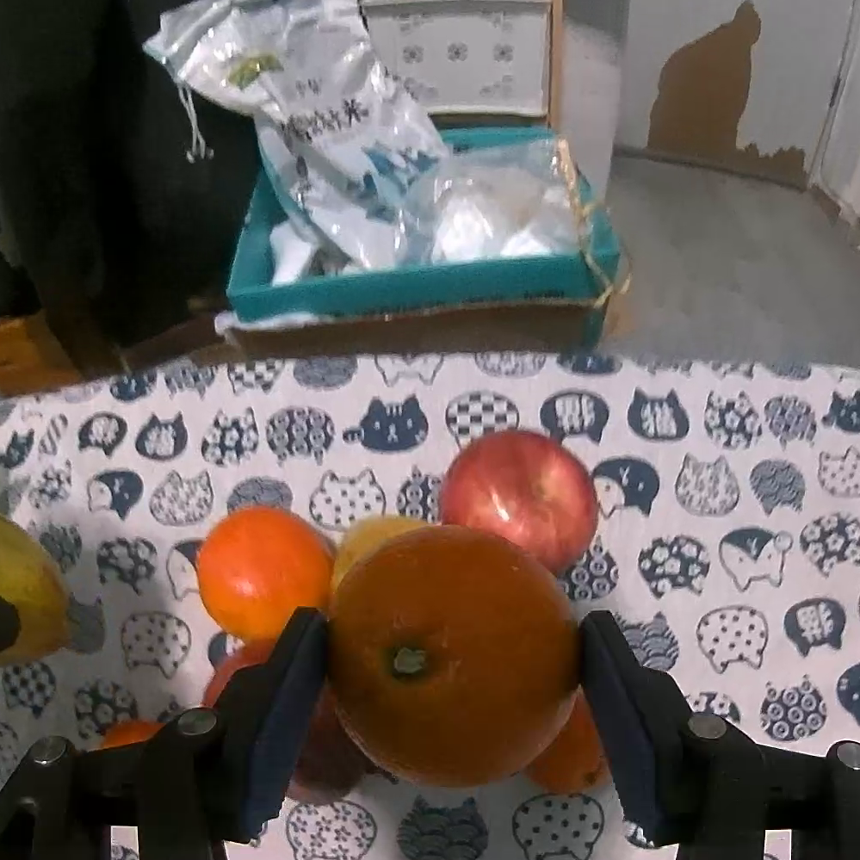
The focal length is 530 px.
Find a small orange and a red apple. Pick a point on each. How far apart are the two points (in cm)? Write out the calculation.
Small orange: pixel (572, 764), depth ≈ 19.2 cm
Red apple: pixel (515, 485), depth ≈ 22.6 cm
Difference in the image plane ≈ 11.6 cm
Depth difference = 22.6 - 19.2 = 3.4 cm
Total distance = sqrt(difference in the image plane^2 + depth difference^2) = sqrt(11.6^2 + 3.4^2) = 12.1 cm
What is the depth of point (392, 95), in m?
0.456
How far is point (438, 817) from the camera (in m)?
0.208
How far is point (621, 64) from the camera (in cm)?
70.6
